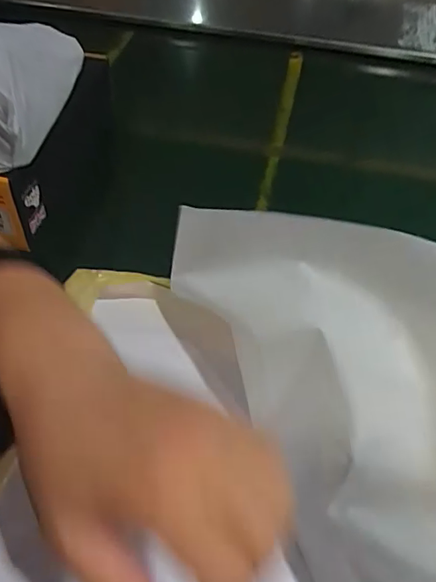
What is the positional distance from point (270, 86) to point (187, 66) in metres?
0.193

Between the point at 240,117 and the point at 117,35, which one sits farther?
the point at 240,117

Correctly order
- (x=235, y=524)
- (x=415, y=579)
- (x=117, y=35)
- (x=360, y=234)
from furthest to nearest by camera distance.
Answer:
1. (x=117, y=35)
2. (x=360, y=234)
3. (x=415, y=579)
4. (x=235, y=524)

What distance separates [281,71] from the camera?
1149 mm

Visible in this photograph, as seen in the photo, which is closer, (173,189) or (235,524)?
(235,524)

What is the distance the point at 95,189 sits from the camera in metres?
0.852

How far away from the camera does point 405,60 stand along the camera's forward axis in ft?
3.470

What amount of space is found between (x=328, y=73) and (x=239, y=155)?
1.281 feet

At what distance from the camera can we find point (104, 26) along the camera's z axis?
44.72 inches

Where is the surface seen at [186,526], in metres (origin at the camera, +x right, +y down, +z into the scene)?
(-0.011, 0.078, 0.162)

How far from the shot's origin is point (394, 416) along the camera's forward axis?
282 mm

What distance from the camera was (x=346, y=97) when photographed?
3.573ft

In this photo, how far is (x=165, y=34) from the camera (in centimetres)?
110.7

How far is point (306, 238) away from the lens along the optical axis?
1.168 ft

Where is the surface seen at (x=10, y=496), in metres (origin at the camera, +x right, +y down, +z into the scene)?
(-0.148, 0.146, 0.344)

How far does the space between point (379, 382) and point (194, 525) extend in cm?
16.4

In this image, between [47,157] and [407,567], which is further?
[47,157]

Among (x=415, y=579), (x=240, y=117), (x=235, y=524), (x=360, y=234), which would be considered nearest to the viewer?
(x=235, y=524)

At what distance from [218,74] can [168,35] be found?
0.139 metres

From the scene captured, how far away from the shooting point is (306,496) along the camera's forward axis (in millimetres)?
301

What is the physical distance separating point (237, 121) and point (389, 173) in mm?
570

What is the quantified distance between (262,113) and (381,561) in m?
1.157

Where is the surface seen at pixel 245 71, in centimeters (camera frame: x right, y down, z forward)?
(5.9, -47.9, 115.5)
